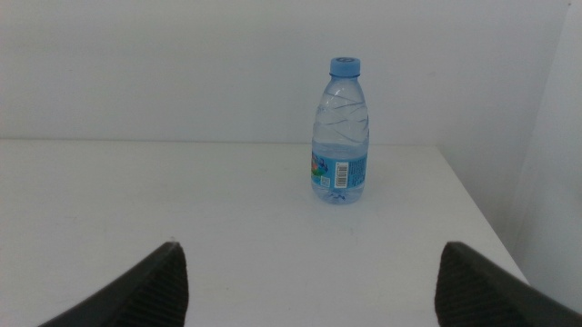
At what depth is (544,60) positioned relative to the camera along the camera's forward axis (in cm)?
57.6

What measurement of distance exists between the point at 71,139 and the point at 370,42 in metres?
0.481

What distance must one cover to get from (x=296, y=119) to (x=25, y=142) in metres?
0.423

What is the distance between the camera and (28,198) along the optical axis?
0.492 m

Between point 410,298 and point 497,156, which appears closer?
point 410,298

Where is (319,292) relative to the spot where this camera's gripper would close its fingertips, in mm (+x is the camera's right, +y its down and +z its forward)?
(23, 78, 239)

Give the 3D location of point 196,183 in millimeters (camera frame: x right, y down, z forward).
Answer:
(-114, 22, 532)

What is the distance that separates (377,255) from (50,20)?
1.735 feet

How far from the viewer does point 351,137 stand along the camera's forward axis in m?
0.446

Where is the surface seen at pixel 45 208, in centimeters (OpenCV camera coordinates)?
(-27.4, 4.9, 47.2)

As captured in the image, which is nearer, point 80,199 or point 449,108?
point 80,199

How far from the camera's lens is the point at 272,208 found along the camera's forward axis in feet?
1.574

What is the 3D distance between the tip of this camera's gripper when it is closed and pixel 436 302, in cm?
3.7

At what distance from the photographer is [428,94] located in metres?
0.604

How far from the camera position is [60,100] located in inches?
24.51

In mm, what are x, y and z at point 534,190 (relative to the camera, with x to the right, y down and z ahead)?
(372, 37, 616)

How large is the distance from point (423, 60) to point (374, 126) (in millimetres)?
117

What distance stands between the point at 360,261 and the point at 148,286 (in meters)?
0.328

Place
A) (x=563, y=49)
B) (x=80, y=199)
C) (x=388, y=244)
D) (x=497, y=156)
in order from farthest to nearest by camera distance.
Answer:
1. (x=497, y=156)
2. (x=563, y=49)
3. (x=80, y=199)
4. (x=388, y=244)

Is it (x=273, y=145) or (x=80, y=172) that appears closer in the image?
(x=80, y=172)

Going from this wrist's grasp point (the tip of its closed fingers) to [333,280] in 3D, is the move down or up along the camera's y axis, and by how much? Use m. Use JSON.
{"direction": "down", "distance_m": 0.071}

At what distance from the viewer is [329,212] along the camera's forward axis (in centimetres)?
47.5

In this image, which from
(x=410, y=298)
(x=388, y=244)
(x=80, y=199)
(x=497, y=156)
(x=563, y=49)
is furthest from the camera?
(x=497, y=156)

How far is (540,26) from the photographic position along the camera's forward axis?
1.822 feet

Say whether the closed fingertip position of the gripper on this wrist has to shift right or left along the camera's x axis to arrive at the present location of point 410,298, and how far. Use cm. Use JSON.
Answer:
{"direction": "right", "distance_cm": 10.0}

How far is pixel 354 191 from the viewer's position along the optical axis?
1.561ft

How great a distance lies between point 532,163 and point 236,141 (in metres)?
0.451
